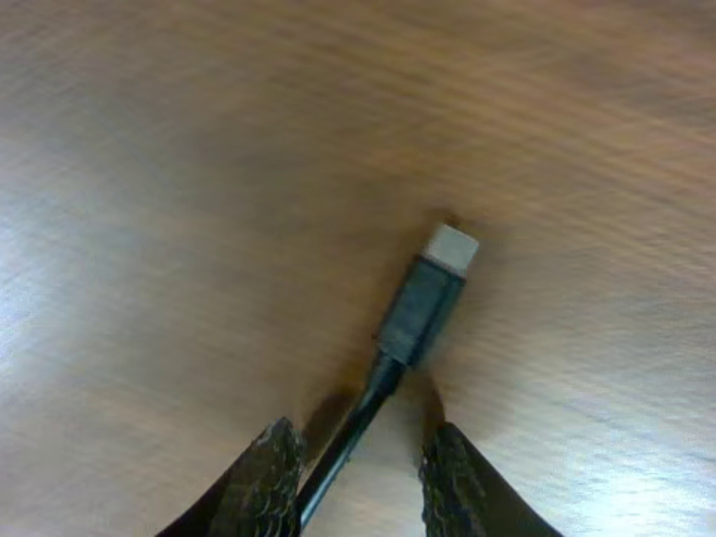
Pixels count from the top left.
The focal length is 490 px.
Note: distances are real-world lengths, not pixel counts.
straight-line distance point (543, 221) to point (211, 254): 64 millimeters
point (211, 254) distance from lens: 96 millimeters
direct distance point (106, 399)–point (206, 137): 60 millimeters
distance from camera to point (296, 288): 96 millimeters
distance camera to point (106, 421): 106 millimeters
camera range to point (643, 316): 90 millimeters
